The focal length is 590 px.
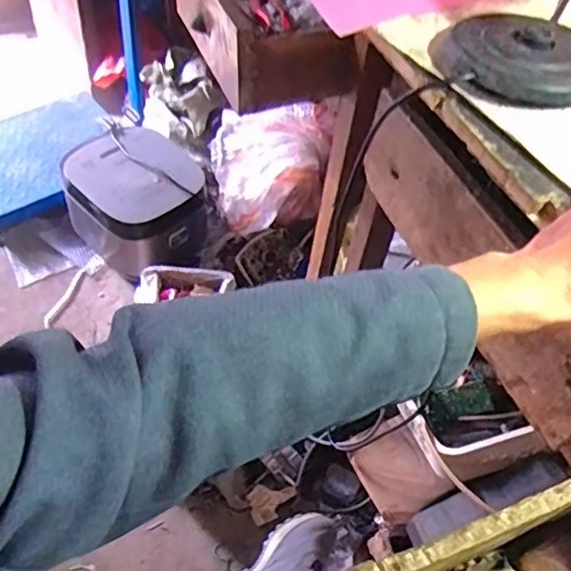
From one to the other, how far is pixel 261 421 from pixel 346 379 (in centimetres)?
5.3

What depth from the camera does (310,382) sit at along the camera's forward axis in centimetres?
32.3

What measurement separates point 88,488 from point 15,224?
4.125ft

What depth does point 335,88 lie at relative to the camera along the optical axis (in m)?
0.85

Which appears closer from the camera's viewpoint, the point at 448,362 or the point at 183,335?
the point at 183,335

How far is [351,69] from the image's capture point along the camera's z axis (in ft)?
2.71

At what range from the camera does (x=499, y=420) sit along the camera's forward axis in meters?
0.90

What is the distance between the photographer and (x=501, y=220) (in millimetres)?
561

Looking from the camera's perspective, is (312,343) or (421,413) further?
(421,413)

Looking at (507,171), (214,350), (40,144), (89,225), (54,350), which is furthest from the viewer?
(40,144)

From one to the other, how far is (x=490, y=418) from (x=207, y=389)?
709 millimetres

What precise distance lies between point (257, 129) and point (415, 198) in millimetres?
768

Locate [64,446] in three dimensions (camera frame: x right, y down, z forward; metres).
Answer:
(-0.100, 0.073, 0.261)

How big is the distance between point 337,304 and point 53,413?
163mm

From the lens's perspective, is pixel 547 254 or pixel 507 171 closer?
pixel 547 254

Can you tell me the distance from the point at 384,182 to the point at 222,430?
48.7 cm

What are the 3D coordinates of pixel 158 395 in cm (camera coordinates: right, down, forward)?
(-6.5, 5.6, 29.9)

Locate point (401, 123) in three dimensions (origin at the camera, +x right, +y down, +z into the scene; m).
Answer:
(0.125, -0.174, 0.659)

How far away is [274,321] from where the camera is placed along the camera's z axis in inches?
12.91

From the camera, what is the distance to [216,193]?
1.44m

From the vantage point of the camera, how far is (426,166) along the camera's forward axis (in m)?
0.64

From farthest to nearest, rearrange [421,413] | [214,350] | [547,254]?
[421,413] → [547,254] → [214,350]

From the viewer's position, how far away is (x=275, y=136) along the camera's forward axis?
1.35 meters
